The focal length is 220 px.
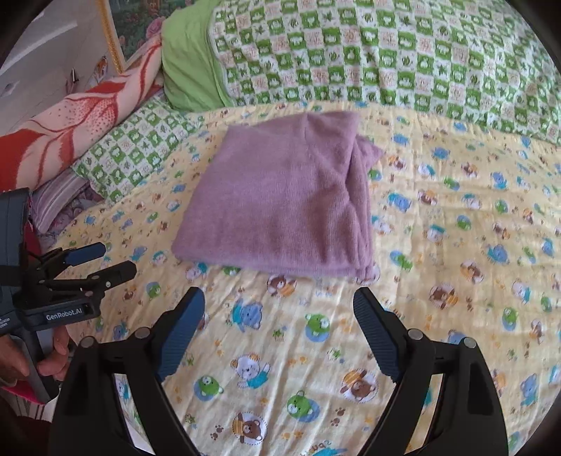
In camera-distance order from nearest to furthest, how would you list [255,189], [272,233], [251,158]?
[272,233] → [255,189] → [251,158]

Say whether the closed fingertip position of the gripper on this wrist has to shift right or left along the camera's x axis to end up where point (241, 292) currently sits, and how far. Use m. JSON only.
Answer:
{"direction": "left", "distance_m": 0.039}

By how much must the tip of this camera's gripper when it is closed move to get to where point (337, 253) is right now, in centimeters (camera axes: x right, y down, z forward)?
(4.8, -1.8, 4.5)

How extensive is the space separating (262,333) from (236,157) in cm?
22.6

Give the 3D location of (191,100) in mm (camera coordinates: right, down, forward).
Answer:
(-269, -403, 541)

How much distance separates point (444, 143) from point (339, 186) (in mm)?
262

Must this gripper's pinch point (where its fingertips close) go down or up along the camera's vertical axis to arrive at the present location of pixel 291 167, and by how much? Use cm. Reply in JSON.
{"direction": "up", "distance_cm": 10.9}

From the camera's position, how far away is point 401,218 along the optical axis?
0.774 feet

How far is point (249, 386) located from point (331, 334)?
0.084 meters

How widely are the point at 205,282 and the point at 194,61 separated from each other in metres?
0.593

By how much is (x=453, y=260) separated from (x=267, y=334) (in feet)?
0.680

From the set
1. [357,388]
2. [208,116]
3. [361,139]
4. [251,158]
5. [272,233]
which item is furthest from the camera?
[208,116]

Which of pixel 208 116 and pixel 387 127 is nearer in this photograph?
pixel 387 127

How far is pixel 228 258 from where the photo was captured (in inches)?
8.50

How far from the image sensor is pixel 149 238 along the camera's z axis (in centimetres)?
31.1

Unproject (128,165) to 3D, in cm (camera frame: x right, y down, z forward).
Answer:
(-37.8, -16.6, 43.3)

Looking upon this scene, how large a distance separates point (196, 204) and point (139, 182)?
1.116 ft

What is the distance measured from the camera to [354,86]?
14.32 inches

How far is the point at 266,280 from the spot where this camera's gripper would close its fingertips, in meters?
0.089

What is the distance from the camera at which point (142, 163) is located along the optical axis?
45.4 cm

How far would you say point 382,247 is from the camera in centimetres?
21.6

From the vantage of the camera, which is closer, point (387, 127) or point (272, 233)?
point (272, 233)

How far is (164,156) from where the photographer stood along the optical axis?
1.617 ft

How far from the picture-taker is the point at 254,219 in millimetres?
224

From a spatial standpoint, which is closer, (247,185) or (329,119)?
(247,185)

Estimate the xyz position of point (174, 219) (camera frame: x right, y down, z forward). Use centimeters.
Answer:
(-17.0, -1.9, 32.7)

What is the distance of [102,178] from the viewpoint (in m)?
0.404
